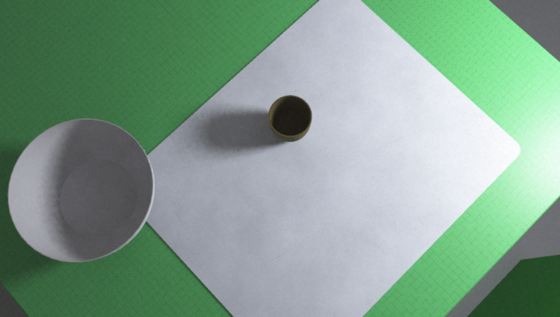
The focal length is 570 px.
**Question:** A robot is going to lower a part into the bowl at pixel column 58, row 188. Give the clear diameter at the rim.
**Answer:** ~16.9 cm

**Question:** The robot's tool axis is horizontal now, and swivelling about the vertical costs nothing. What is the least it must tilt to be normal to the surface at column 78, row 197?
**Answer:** ~90 deg

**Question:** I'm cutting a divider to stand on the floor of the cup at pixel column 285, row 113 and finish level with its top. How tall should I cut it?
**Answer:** ~4.6 cm

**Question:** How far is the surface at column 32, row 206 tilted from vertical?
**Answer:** ~30 deg

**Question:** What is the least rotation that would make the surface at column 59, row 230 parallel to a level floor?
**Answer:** ~49 deg

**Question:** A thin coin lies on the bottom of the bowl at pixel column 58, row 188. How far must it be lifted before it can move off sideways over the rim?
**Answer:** ~6.6 cm

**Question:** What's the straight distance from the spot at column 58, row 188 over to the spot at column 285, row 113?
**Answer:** ~31.0 cm

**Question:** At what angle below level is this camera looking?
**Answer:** ~77 deg

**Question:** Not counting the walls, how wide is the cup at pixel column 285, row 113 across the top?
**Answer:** ~5.1 cm

